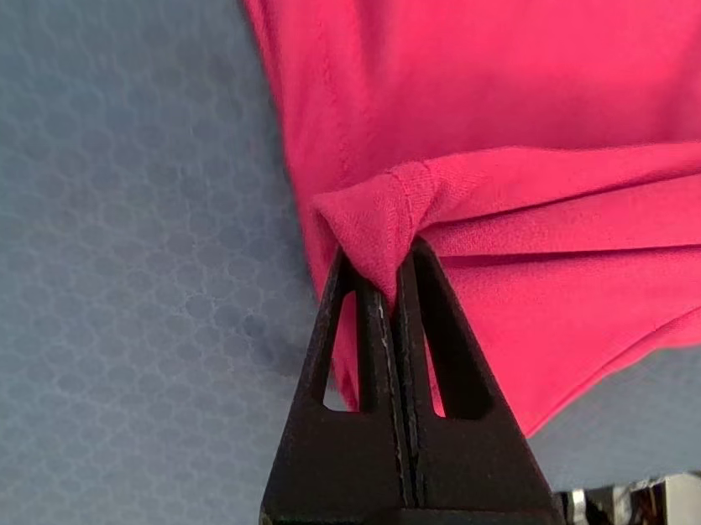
Estimate the camera's range to the spot at (525,156). Answer in cm.
Answer: Maybe 14.3 centimetres.
How much farther from the camera is the spot at (134,460) than the spot at (436,22) in cm?
Answer: It's 2.5 centimetres deeper.
The spot at (590,63) further away than the spot at (14,64)?
Answer: yes
What depth would a depth sensor at the camera report for the garment at (551,81) in cm?
Answer: Close to 14.7 centimetres.
